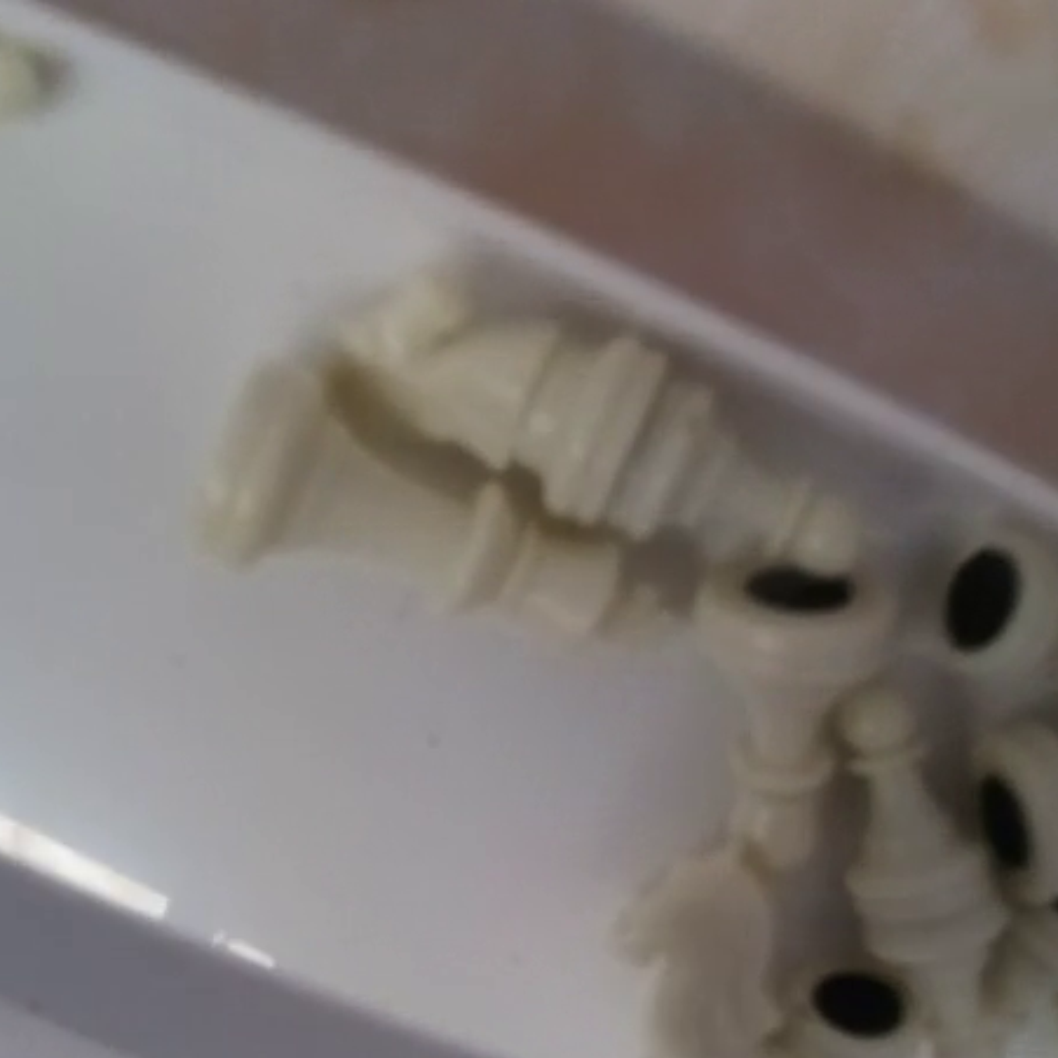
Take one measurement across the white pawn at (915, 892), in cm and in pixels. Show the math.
Physical size ≈ 1.4 cm
Endpoints: (862, 914), (986, 865)
Apparent size = √((986 − 862)² + (914 − 865)²) = 133 px
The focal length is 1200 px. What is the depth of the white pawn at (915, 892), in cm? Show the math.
Distance from the camera = focal length × physical size / apparent size = 1200 × 1.4 / 133 = 12.6 cm
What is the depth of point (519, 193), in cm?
11.4
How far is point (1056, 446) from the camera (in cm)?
12.3
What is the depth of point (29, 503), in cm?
11.2
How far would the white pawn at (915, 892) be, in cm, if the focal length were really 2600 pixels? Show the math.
Distance from the camera = focal length × physical size / apparent size = 2600 × 1.4 / 133 = 27.4 cm
